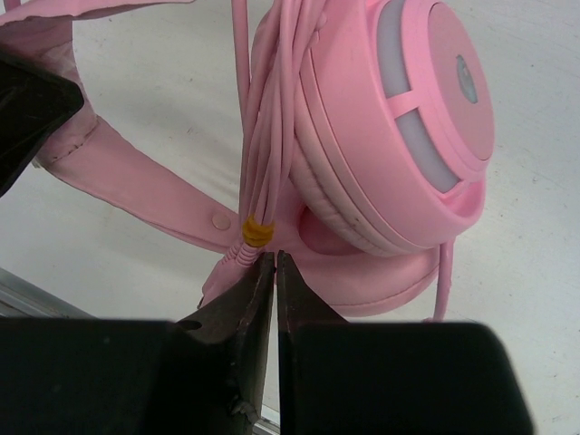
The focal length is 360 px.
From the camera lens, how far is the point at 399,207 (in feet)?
0.371

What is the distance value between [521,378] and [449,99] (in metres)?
0.299

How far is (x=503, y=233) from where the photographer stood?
0.972 feet

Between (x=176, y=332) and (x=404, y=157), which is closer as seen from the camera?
(x=176, y=332)

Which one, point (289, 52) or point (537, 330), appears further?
point (537, 330)

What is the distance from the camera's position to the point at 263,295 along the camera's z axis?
10.0 centimetres

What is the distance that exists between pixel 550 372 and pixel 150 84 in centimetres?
43.2

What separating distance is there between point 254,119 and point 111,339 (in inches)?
3.74

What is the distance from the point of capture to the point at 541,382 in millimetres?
300

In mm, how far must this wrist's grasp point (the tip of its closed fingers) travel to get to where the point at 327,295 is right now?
32

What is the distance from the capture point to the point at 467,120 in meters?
0.116

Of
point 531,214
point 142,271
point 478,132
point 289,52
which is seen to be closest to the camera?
point 289,52

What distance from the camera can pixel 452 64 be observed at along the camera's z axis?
0.377 feet

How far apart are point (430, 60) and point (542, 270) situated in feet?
0.886

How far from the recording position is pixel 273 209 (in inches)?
4.78

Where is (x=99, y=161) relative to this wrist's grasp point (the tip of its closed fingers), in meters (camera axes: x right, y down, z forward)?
(-0.095, -0.049, 0.037)

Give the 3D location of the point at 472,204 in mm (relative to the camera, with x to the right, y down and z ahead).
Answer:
(65, -7, 127)

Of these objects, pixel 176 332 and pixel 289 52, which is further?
pixel 289 52

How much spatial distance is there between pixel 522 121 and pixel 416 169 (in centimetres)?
24.7

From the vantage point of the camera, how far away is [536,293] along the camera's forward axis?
29.6cm

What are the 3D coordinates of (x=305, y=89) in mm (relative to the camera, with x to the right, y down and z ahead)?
(5, -40, 105)

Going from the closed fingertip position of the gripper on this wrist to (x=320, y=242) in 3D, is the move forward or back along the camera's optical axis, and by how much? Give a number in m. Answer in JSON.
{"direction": "forward", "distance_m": 0.022}

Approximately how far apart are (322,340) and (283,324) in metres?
0.047

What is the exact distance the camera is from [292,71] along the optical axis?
0.331ft

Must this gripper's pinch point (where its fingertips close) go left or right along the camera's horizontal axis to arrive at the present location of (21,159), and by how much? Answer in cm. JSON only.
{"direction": "left", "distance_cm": 10.5}

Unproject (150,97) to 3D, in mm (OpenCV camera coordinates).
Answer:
(-128, -115, 323)

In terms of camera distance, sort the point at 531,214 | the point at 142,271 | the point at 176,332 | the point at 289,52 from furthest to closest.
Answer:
the point at 142,271 → the point at 531,214 → the point at 289,52 → the point at 176,332
